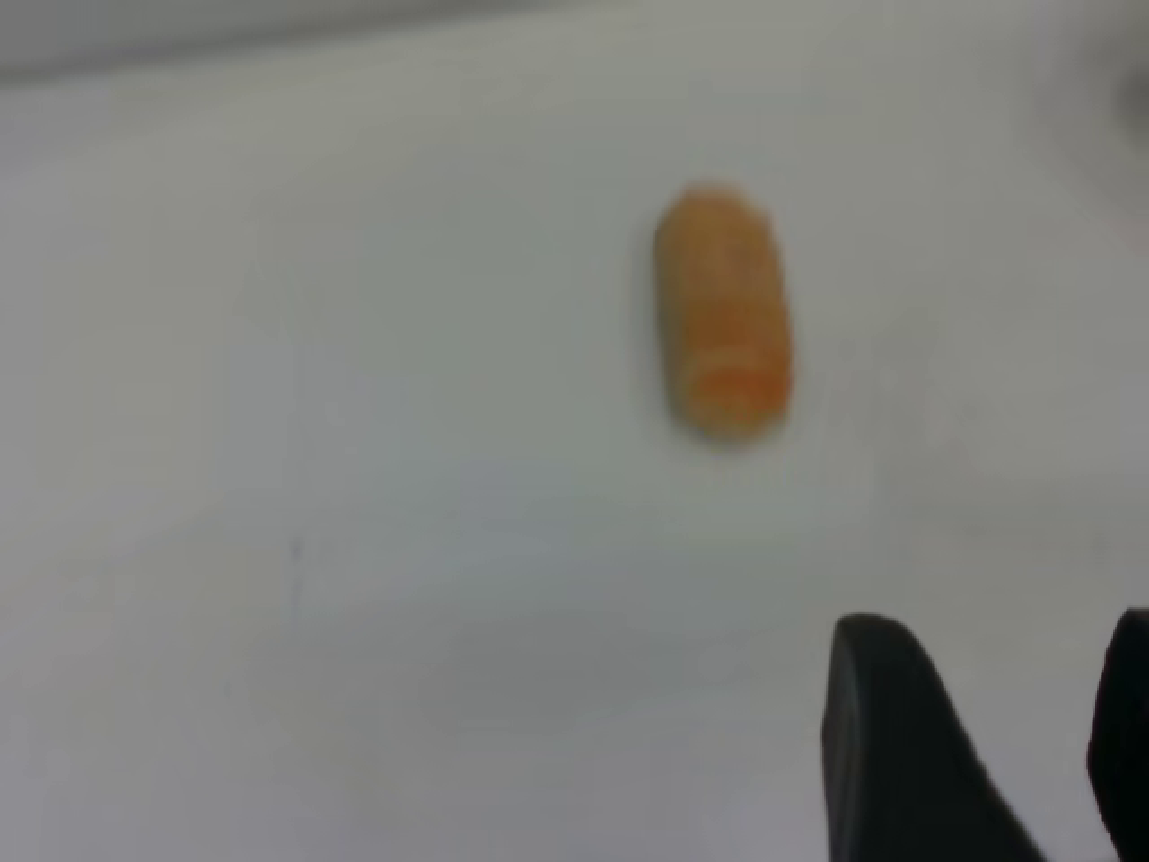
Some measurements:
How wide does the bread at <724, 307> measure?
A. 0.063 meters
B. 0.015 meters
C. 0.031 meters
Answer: A
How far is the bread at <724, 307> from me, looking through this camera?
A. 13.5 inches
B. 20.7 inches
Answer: B
